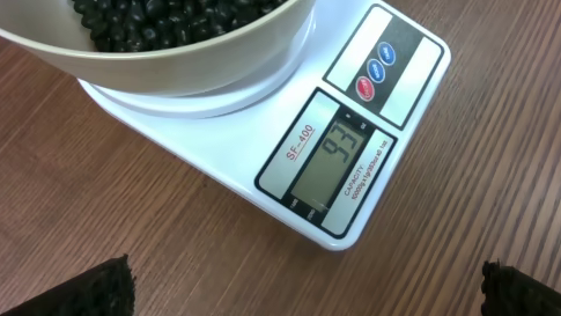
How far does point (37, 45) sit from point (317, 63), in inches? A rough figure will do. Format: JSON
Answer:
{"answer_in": 5}
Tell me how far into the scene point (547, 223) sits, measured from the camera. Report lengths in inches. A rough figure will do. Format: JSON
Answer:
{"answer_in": 8}
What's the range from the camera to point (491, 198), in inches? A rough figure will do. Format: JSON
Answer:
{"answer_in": 9}
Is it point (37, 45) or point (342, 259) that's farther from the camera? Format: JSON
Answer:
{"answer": "point (342, 259)"}
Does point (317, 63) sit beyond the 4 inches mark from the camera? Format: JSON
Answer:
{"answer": true}
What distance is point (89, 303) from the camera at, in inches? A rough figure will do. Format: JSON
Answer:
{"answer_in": 3}
